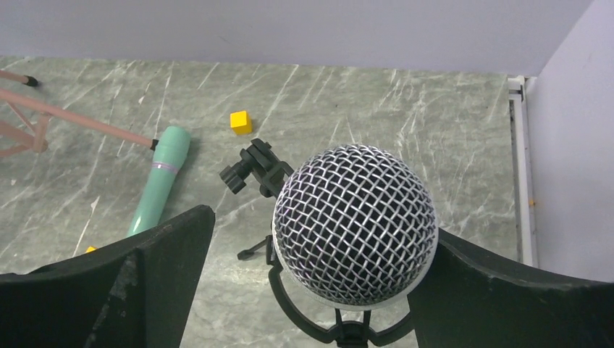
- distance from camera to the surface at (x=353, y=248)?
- Close to 84 mm.
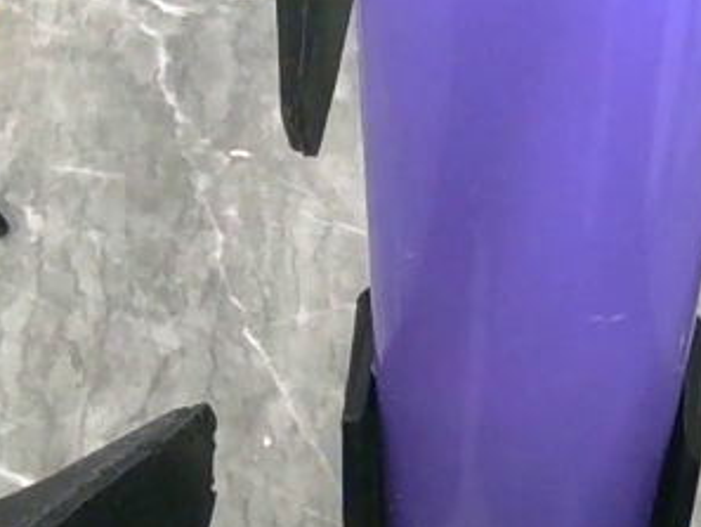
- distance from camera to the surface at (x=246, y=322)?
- Close to 397 mm.
